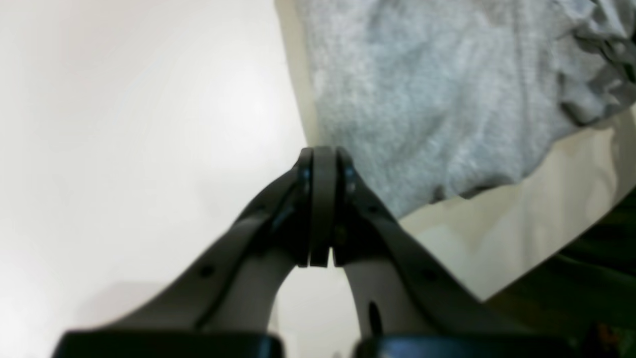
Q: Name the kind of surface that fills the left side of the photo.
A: A plain, pale, smooth surface
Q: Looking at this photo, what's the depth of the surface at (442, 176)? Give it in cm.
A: About 19.3 centimetres
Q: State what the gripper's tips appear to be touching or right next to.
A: The edge of a grey cloth
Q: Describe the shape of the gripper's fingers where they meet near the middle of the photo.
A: Narrow and tapering
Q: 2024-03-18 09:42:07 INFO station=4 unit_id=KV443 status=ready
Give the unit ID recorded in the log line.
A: KV443
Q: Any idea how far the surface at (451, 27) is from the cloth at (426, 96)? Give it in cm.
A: About 6.4 centimetres
